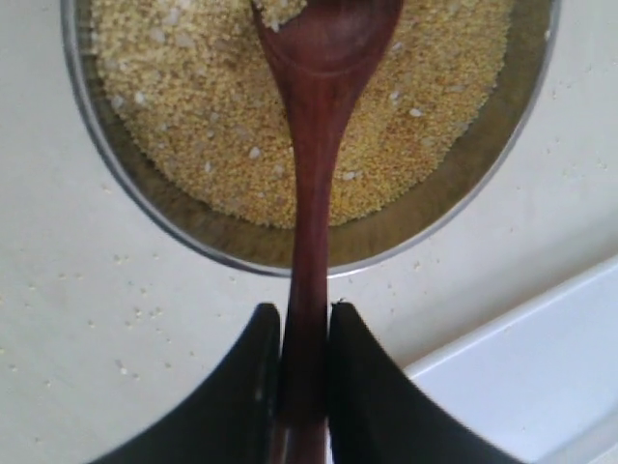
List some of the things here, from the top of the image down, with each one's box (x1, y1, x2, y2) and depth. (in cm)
- metal bowl: [61, 0, 559, 276], 16.4 cm
- yellow grain: [93, 0, 514, 228], 13.4 cm
- white tray: [406, 256, 618, 464], 33.3 cm

